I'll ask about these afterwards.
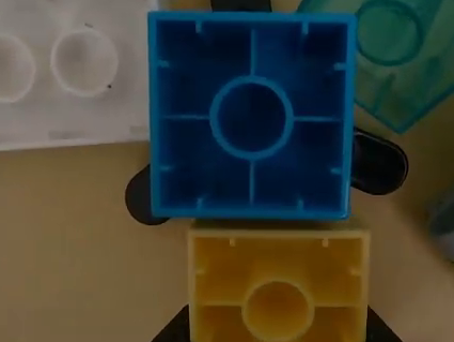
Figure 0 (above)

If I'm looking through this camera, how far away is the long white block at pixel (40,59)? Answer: 85 millimetres
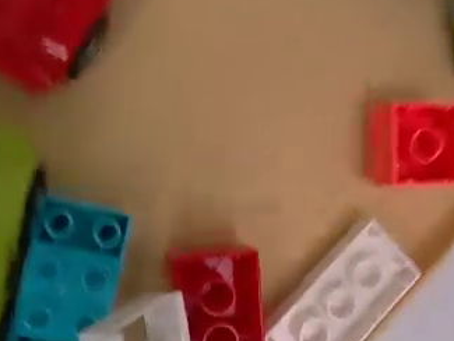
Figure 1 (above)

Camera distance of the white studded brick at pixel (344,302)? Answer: 220 millimetres
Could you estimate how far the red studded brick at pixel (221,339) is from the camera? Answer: 198 millimetres
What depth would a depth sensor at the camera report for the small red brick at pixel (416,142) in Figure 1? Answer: 220 millimetres
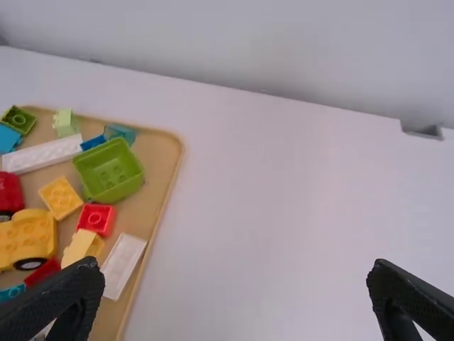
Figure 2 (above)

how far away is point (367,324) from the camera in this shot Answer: 292 millimetres
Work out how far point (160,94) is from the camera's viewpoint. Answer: 451 millimetres
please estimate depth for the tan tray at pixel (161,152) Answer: 387 millimetres
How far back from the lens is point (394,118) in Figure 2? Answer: 488 millimetres
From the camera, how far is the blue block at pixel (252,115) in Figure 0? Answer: 71 millimetres
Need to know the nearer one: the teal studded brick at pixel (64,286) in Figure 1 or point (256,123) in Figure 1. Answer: the teal studded brick at pixel (64,286) in Figure 1
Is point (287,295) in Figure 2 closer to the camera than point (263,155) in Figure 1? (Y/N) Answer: N
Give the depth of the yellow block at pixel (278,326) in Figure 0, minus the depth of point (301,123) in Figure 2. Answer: -365 millimetres
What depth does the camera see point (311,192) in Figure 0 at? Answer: 70 millimetres
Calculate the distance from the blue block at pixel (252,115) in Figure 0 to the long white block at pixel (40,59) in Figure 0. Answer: 44 millimetres
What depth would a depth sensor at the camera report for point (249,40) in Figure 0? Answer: 67 millimetres
